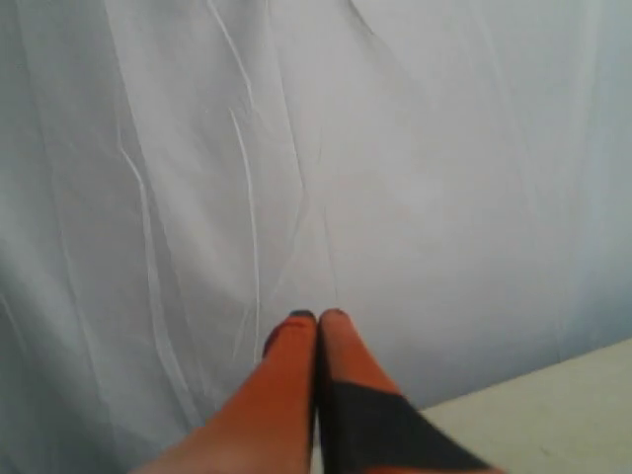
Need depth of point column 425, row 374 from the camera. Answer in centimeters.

89.4 cm.

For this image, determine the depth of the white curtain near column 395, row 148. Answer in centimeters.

81.0 cm.

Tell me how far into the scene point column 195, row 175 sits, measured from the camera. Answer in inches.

28.6 in.

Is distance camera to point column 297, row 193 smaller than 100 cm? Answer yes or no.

Yes.

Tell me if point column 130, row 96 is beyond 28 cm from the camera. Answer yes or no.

Yes.

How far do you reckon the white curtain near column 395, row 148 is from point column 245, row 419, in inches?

30.2 in.

